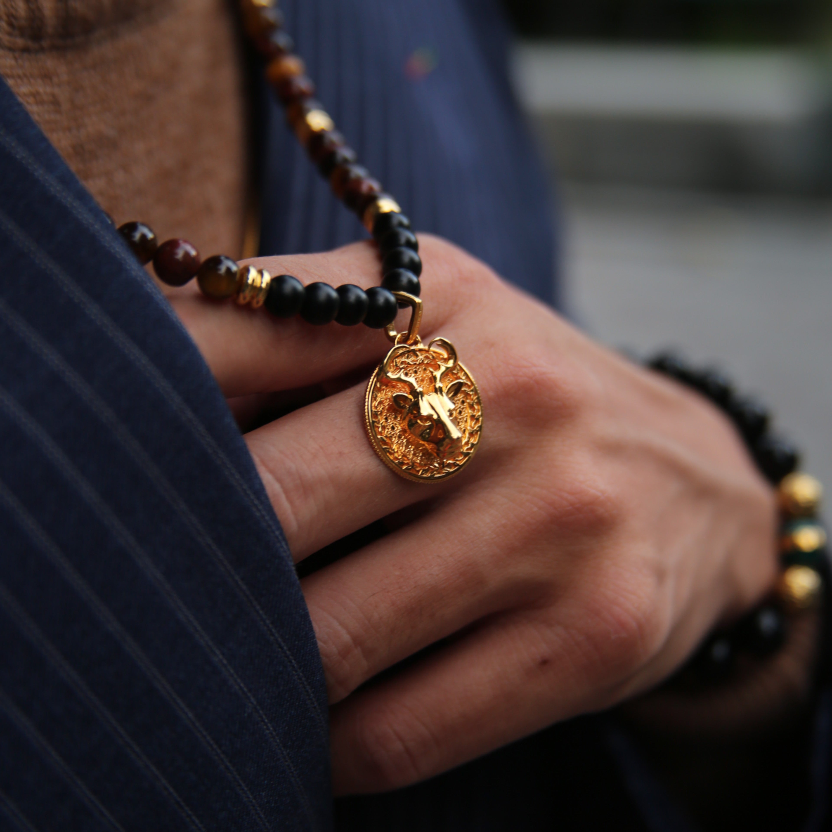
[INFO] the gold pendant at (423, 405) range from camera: 18 centimetres
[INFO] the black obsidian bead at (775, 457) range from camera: 27 centimetres
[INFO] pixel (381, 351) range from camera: 18 centimetres
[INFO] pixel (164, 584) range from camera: 16 centimetres
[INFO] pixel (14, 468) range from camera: 15 centimetres
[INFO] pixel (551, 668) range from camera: 19 centimetres
